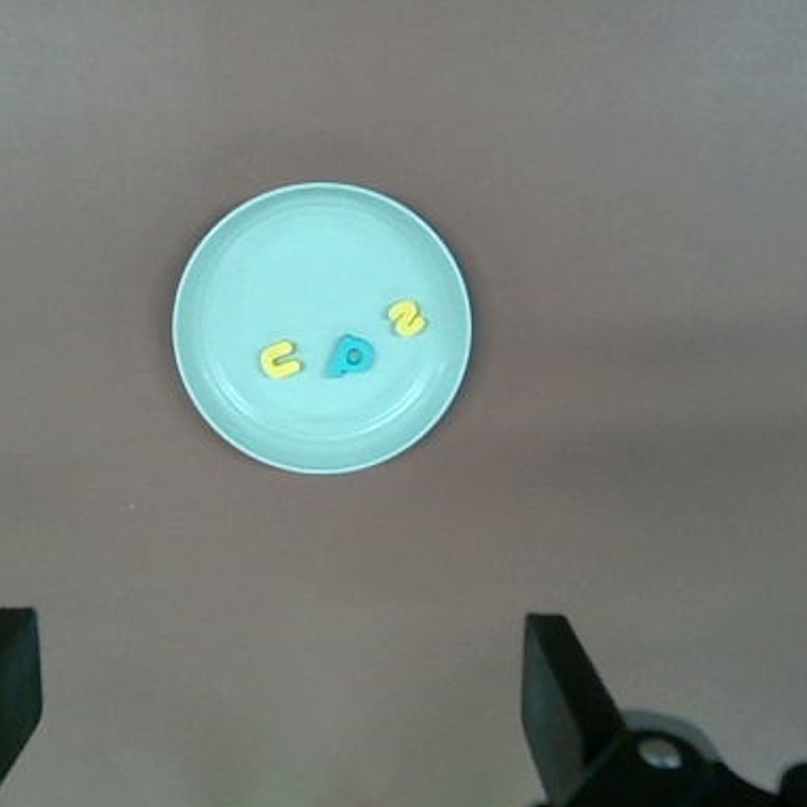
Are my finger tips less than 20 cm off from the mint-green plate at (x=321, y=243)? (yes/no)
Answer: no
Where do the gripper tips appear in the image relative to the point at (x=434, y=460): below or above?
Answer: below
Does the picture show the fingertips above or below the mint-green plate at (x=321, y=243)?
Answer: below
